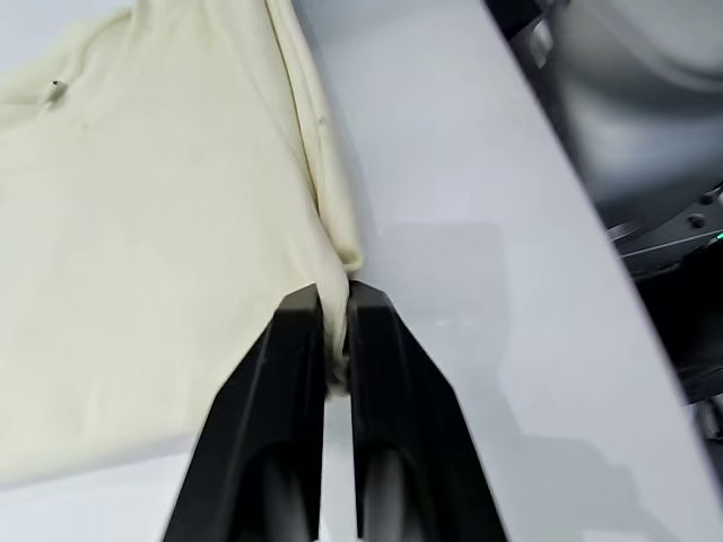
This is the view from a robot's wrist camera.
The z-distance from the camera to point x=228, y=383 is 6.4 centimetres.
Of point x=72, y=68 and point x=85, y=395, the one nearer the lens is point x=85, y=395.
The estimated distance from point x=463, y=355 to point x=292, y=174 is 8.3 centimetres.
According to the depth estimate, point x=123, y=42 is 18.3 centimetres from the camera.
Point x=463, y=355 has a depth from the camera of 11.2 centimetres.
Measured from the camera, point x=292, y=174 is 11.5 centimetres away.
